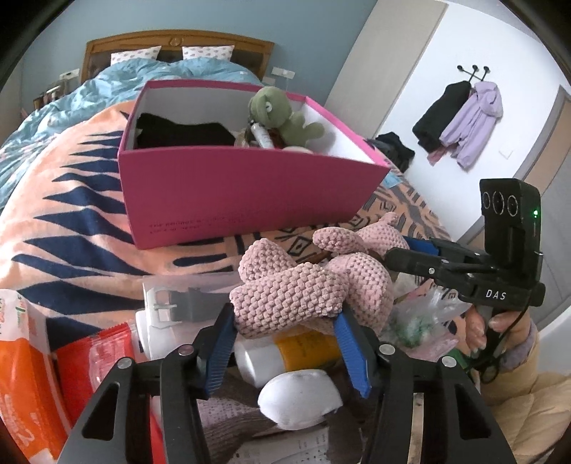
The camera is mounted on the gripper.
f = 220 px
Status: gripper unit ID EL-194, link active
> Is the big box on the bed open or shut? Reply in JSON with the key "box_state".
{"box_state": "open"}
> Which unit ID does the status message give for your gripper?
EL-194
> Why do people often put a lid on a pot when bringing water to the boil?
A lid keeps heat and steam in, so the water boils sooner and uses less energy.
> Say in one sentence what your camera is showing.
A black gripper is reaching over a cluttered bed, with a knobbly pink object between its fingers and an open pink box behind it.
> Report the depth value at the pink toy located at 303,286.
About 10.8 cm
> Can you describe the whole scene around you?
I'm looking at a bedroom through a wide-angle lens, with a bed covered in a striped, patterned blanket and a jumble of containers and packets. An open pink box with a soft green object in it stands on the bed, and a person's hand is visible at the right by a black device. At the back are a wooden headboard with pillows and blue bedding, and clothes hang from hooks on a white surface to the right.
